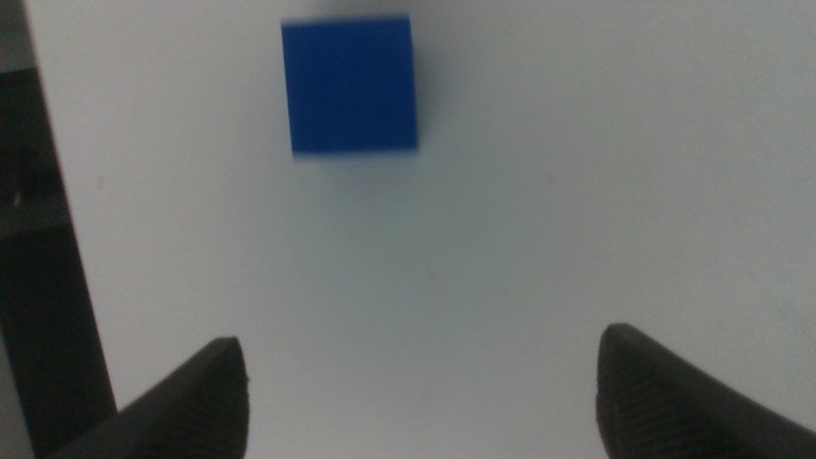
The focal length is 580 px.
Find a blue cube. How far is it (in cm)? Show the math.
Position in the image: (347, 56)
Edges: (287, 90), (413, 82)
Size in pixels = √((413 − 287)² + (90 − 82)²) = 126 px
Real size ≈ 4.8 cm
Depth = focal length × real size / size in pixels = 580 × 4.8 / 126 = 22.1 cm
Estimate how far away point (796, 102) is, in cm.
25.7
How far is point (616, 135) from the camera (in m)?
0.260
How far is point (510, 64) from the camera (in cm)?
25.9
